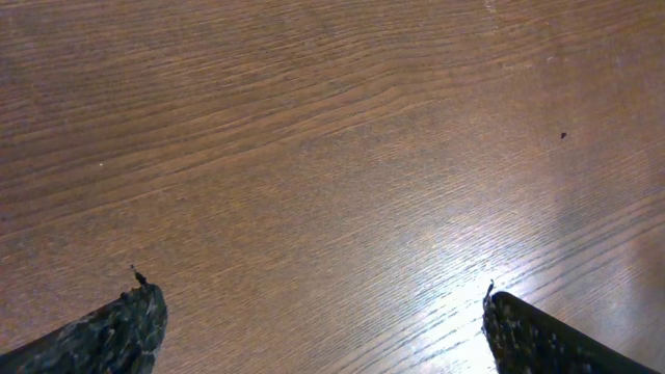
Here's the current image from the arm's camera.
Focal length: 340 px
1. What's the distance from my viewpoint to the spot at pixel (142, 292)? No need to be exact.
About 0.08 m.
2. What's the distance from my viewpoint to the spot at pixel (193, 283)? No need to be exact.
About 0.18 m.
3. What's the distance from my viewpoint to the spot at pixel (574, 242)? No need to be exact.
About 0.26 m.
4. What's the distance from my viewpoint to the spot at pixel (522, 33)? No need to be exact.
About 0.26 m.
